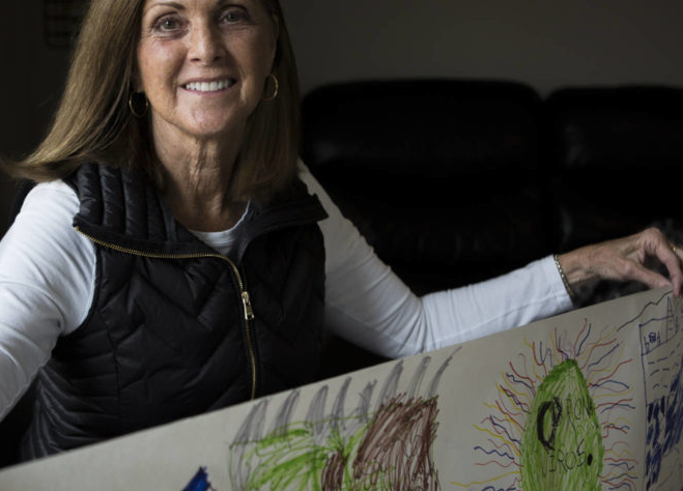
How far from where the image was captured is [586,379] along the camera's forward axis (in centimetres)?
101

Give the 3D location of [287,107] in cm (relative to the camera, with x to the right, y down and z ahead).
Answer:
(-8, -21, 126)

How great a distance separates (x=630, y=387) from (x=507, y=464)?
0.83ft

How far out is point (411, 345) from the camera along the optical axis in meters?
1.32

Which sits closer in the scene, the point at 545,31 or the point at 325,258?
the point at 325,258

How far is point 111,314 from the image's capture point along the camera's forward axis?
0.96 m

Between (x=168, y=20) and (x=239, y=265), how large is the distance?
32 cm

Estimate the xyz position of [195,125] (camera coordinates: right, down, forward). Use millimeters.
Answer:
(-187, -153, 1049)

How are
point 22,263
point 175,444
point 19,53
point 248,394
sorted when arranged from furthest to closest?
point 19,53
point 248,394
point 22,263
point 175,444

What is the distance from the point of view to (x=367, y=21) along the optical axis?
117 inches

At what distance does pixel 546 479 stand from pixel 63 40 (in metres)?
2.35

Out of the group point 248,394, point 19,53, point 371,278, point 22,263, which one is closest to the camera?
point 22,263

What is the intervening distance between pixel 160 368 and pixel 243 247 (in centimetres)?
19

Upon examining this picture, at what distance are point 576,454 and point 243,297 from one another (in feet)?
1.45

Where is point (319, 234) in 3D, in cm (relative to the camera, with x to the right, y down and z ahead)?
(-3, -2, 118)

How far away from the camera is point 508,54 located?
9.99ft

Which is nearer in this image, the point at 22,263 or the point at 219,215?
the point at 22,263

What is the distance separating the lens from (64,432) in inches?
41.4

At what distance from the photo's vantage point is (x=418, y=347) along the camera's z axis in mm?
1323

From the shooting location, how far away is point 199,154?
1.11 metres

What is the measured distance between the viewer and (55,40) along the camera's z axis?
2.75 m

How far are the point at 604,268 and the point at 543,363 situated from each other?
343mm

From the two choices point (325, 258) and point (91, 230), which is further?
point (325, 258)
